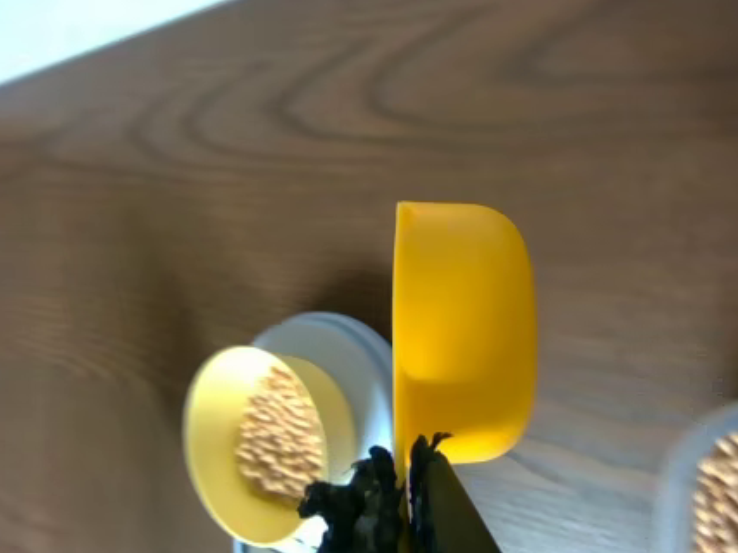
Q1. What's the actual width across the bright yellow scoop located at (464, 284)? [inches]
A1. It measures about 1.2 inches.

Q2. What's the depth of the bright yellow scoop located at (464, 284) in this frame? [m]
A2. I'd say 0.113 metres.

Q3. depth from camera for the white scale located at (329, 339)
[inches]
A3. Maybe 14.2 inches.

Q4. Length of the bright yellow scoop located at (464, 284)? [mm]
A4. I'd put the bright yellow scoop located at (464, 284) at 55 millimetres.

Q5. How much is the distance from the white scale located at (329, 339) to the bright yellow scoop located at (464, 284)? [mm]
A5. About 254 millimetres, straight-line.

